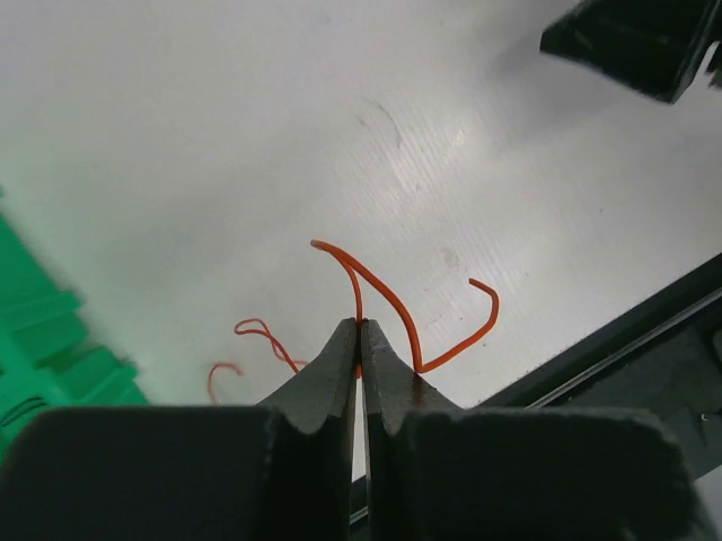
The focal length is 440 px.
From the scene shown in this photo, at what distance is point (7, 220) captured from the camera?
0.30 m

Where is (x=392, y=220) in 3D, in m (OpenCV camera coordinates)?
(0.020, -0.041, 0.320)

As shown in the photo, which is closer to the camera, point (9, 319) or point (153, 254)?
point (9, 319)

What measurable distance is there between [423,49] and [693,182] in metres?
0.23

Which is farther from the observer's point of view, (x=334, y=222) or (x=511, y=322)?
(x=511, y=322)

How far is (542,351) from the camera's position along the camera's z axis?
1.145 ft

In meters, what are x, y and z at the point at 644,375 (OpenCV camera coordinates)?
(0.229, 0.080, 0.358)

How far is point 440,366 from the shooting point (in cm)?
34.4

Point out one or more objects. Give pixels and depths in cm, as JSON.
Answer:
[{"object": "black rail", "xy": [632, 361], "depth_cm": 35.6}]

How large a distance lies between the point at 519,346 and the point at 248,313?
0.687 ft

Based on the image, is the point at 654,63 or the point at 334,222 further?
the point at 334,222

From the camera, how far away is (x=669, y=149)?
0.33 m

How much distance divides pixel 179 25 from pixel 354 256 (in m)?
0.19

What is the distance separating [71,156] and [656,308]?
447 mm

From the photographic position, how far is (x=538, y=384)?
0.36m

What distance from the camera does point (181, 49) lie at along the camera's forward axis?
287 mm

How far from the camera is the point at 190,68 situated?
29.0cm

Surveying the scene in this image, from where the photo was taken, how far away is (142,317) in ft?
1.04
